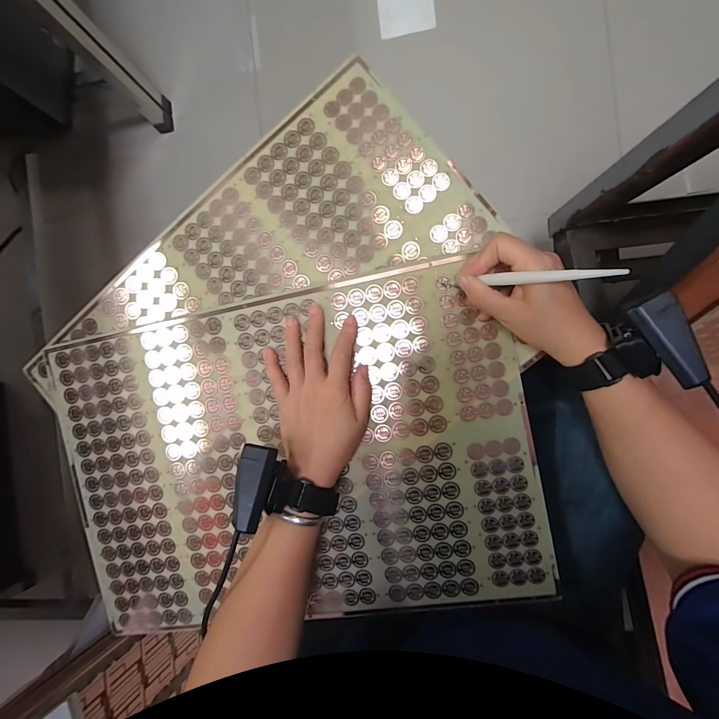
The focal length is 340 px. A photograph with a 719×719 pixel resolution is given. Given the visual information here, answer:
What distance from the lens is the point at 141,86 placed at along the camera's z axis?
788 mm

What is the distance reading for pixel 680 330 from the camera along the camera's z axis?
238 millimetres

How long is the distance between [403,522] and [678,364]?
0.271 meters

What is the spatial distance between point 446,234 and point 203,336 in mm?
281

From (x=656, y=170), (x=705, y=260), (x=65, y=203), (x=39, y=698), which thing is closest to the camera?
(x=705, y=260)

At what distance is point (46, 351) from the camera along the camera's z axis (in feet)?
1.284

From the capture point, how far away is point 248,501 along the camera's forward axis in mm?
282

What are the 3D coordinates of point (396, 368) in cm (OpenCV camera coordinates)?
(3.8, 0.9, 34.3)

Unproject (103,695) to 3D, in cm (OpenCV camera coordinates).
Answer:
(-35.1, 46.1, 46.1)

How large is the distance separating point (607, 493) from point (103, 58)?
1.121 meters

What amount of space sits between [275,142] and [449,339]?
27.9cm

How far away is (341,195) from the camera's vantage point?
351 millimetres

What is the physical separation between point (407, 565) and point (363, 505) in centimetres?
7.8

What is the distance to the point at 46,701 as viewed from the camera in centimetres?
41.1

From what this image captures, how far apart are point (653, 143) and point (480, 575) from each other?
0.490 metres

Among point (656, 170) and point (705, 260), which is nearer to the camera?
point (705, 260)

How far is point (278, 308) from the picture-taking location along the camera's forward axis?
1.178 ft

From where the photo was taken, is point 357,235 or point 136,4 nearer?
point 357,235

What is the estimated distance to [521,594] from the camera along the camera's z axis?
339mm

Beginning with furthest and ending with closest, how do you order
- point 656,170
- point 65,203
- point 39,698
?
point 65,203 → point 39,698 → point 656,170

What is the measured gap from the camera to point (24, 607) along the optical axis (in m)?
0.861

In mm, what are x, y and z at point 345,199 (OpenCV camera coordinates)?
(-15, -167, 351)
